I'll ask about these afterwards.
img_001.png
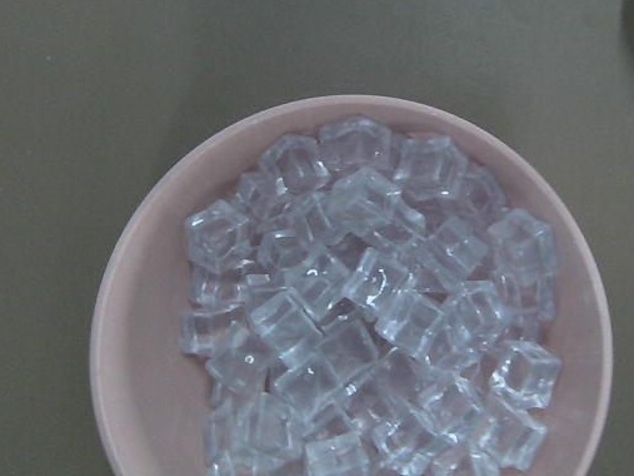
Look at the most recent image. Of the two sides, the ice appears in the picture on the left.
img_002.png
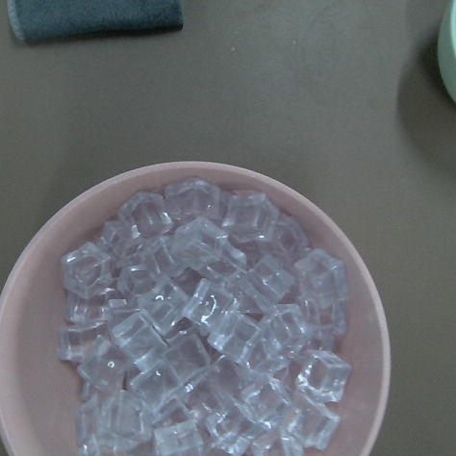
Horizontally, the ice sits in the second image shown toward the left.
